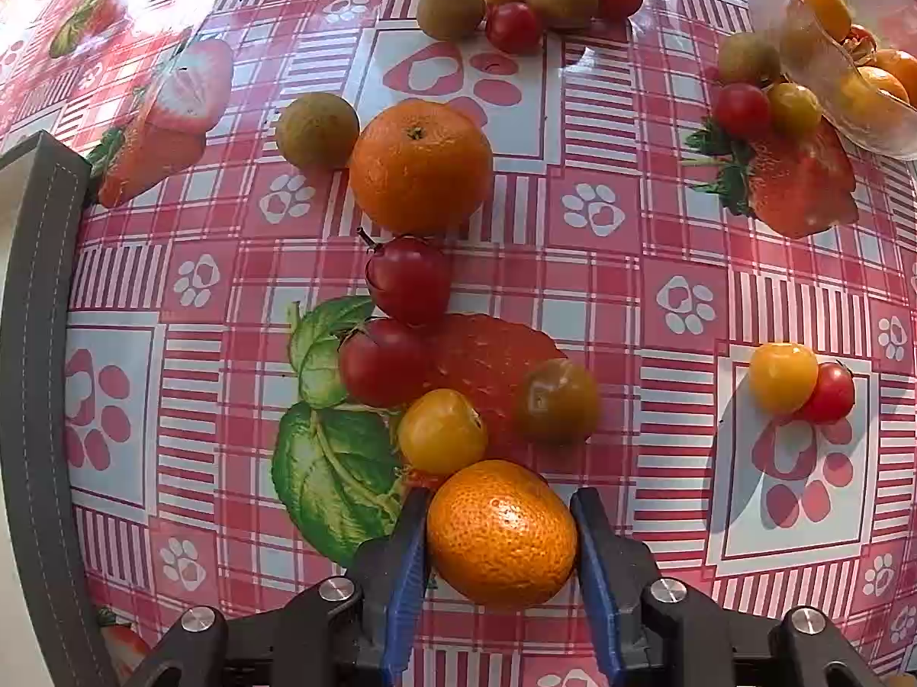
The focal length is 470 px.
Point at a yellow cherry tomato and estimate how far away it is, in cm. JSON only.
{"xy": [442, 431], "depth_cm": 11.3}
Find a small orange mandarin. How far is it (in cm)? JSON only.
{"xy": [503, 534], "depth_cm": 9.4}
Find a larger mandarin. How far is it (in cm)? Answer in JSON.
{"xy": [420, 166], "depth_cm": 10.5}
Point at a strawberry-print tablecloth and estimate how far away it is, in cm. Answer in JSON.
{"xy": [652, 255], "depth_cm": 13.7}
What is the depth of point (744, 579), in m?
0.129
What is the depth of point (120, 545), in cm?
12.0
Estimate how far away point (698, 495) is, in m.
0.131
